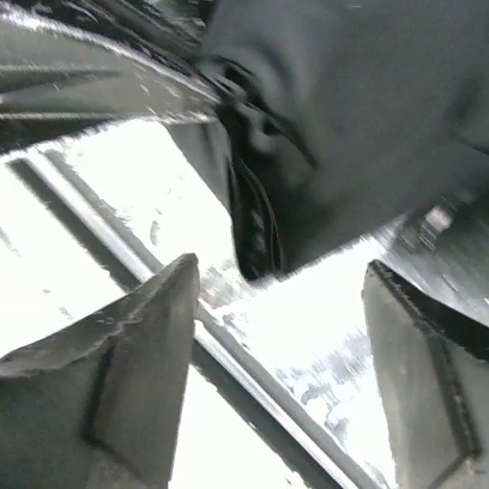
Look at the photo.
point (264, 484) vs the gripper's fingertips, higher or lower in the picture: lower
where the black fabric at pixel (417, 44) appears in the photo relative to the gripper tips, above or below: above
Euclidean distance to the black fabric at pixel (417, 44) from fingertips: 0.077 meters
